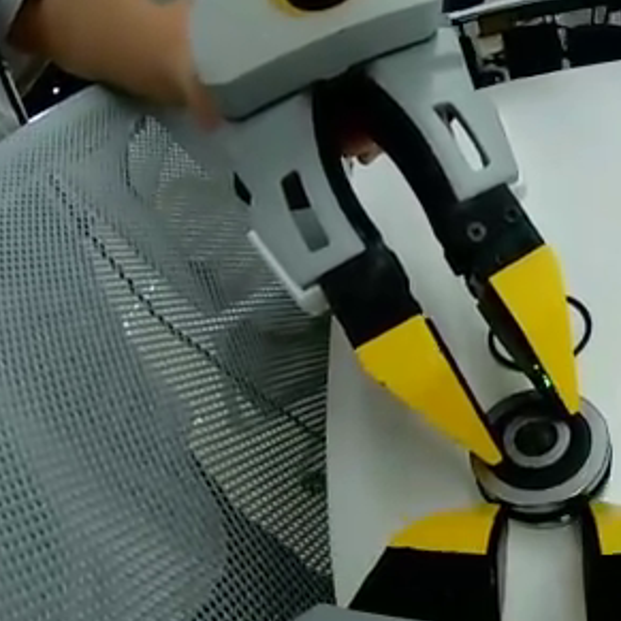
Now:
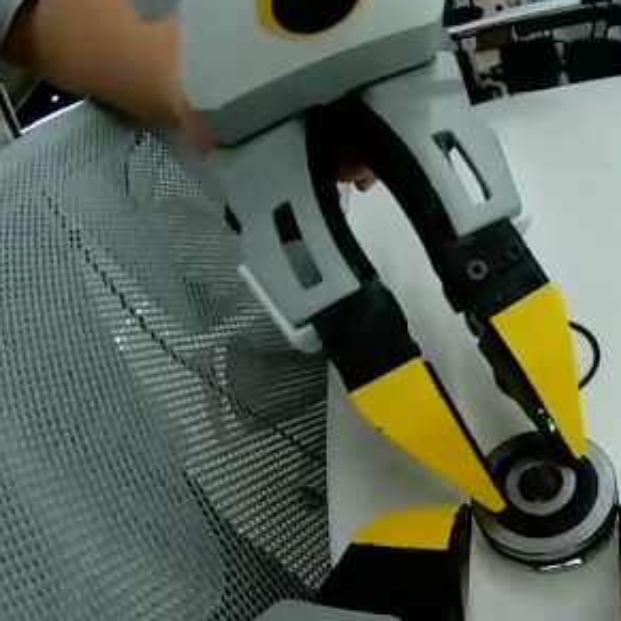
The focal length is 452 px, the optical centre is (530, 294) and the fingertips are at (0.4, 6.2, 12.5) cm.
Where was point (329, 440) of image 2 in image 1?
[333, 402]
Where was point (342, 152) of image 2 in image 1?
[347, 125]
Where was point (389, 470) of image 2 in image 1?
[391, 428]
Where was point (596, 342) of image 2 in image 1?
[588, 314]
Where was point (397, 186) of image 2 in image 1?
[400, 154]
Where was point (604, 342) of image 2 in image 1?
[597, 314]
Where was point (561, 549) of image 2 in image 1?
[555, 502]
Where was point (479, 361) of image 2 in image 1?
[478, 321]
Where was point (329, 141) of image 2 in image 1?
[335, 115]
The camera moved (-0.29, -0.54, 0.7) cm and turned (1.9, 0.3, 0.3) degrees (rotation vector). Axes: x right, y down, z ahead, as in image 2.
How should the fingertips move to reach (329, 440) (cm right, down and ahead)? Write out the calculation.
In image 1: (333, 402)
Lens distortion: too large to triangulate
Depth by eye ≈ 16.5 cm
Right of the camera ≈ -8.2 cm
Down from the camera ≈ 6.0 cm
From the fingertips = (right, down, depth) − fingertips = (-8.2, 6.0, 16.5) − (0.4, 6.2, 12.5) = (-8.6, -0.2, 4.0) cm
Between the fingers? no
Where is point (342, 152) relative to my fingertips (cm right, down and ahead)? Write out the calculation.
In image 1: (347, 125)
Lens distortion: significant, but it mostly cancels in the depth
Without the rotation = (347, 125) rotated by (-1.9, -0.3, -0.3) degrees = (346, 142)
Parallax in y = 142 − 152 = -10 px
Pixels from centre = 142 − 294 = -152 px
Depth = (focal length × move down − pixels from centre × move ahead) / parallax = (452 × (-0.54) − (-152) × 0.7) / (-10) = (-244.08 − (-106.4)) / (-10) = -137.68 / (-10) = 13.8 cm
Right of the camera ≈ -6.3 cm
Down from the camera ≈ -4.8 cm
From the fingertips = (right, down, depth) − fingertips = (-6.3, -4.8, 13.8) − (0.4, 6.2, 12.5) = (-6.7, -11.0, 1.3) cm
Between the fingers? no
